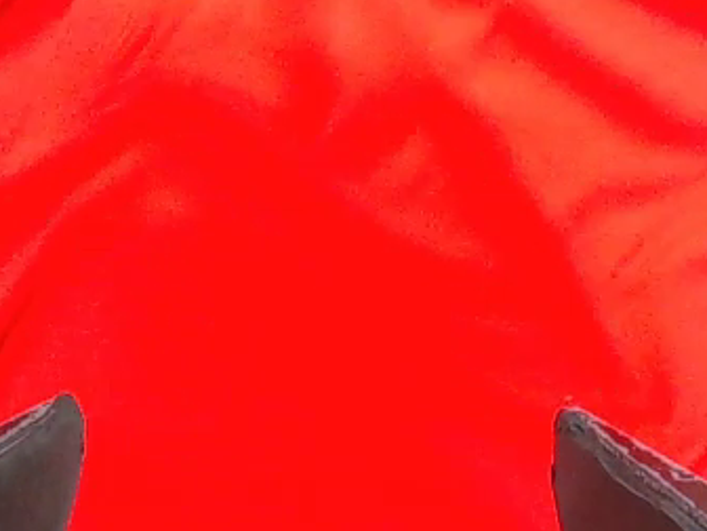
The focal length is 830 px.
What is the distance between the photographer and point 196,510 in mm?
259

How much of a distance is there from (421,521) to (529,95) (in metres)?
0.173

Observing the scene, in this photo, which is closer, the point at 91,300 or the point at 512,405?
the point at 91,300

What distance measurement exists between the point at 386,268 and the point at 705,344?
16.2 cm

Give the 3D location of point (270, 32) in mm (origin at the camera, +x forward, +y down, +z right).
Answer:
(293, -80, -29)

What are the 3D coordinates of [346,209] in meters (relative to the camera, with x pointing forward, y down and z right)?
(0.293, -0.019, -0.003)

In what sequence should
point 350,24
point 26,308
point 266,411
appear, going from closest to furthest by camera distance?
point 26,308 → point 266,411 → point 350,24

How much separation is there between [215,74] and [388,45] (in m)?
0.069

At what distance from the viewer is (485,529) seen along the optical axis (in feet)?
0.992

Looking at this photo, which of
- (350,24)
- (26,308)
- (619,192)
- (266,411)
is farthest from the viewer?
(619,192)

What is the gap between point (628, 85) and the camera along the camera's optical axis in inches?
14.14

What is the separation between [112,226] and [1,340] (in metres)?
0.048

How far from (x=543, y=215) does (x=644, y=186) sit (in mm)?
57

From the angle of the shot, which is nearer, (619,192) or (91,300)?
(91,300)

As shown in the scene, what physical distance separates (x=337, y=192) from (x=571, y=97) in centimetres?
11.8

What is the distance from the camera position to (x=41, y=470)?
12.7cm

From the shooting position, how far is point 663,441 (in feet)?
1.129

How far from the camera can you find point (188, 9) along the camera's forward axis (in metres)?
0.283

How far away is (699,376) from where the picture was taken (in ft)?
1.176

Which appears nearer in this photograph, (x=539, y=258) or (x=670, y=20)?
(x=539, y=258)

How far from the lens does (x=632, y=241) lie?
13.82 inches

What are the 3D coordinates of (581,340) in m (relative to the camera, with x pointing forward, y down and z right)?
(0.333, 0.031, 0.092)

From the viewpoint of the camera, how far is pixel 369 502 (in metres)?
0.284
